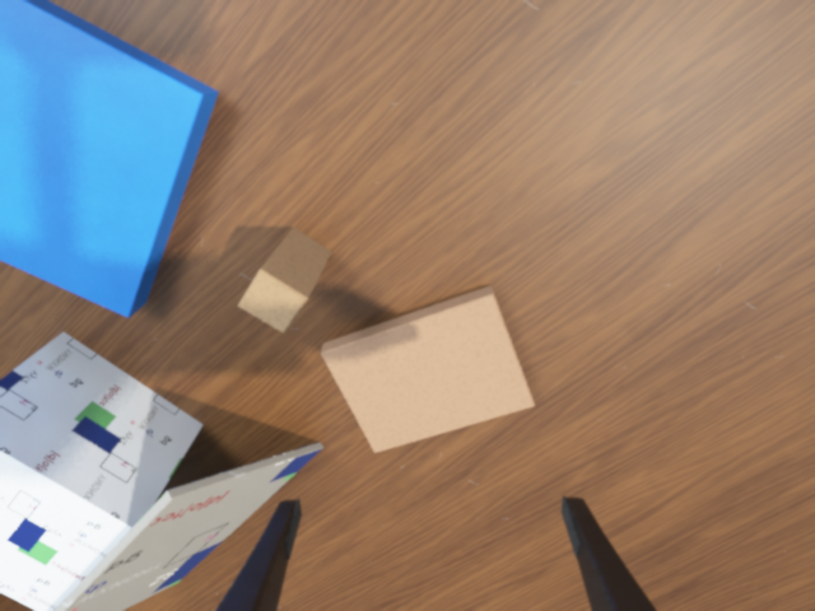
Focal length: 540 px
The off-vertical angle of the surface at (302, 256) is 0°.
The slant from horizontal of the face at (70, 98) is 0°.
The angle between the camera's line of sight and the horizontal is 64°.
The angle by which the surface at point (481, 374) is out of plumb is 90°.
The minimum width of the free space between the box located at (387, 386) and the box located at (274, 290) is 0.033 meters.
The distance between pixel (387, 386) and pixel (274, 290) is 0.092 meters.
